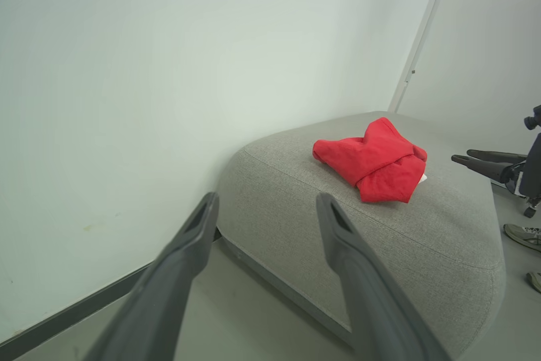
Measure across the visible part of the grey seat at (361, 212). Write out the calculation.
Physical size ≈ 51.6 cm
Edges: (266, 137), (494, 316)
Size in pixels = √((494 − 266)² + (316 − 137)²) = 290 px
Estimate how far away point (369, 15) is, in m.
0.821
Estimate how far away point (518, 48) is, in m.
1.094
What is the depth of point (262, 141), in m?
0.566
